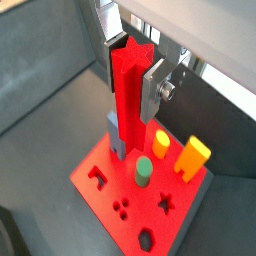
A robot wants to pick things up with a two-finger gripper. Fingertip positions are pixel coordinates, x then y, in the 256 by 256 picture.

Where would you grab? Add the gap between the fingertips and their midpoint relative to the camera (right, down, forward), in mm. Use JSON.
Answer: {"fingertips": [[130, 168], [154, 180]], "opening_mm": 55, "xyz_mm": [38, 76, 342]}

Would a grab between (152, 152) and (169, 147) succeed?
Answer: Yes

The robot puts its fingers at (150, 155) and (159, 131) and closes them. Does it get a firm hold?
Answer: Yes

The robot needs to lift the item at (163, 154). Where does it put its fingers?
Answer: [[150, 140], [167, 157]]

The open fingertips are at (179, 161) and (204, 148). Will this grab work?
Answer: Yes

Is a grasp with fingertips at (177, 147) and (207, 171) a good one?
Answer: Yes

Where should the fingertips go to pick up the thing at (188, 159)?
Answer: [[176, 140], [212, 170]]

